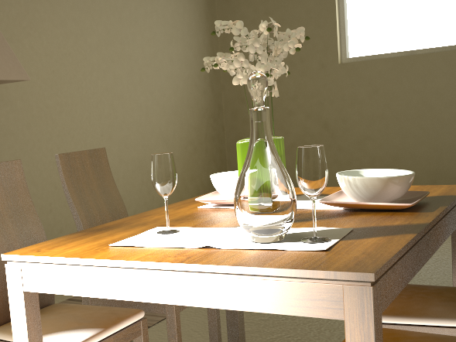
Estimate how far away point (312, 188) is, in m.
1.638
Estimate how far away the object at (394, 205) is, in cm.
216.8
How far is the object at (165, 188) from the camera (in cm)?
199.2
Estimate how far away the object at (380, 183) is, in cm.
216.2
